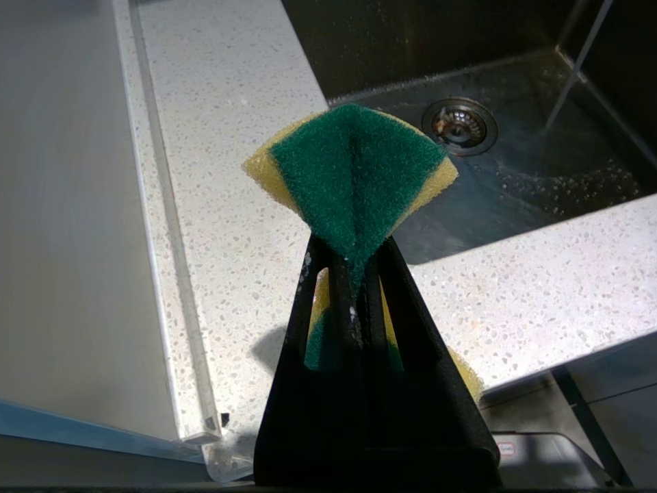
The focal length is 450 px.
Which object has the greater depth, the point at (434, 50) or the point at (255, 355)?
the point at (434, 50)
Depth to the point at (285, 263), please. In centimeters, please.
34.0 centimetres
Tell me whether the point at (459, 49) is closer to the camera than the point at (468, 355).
nope
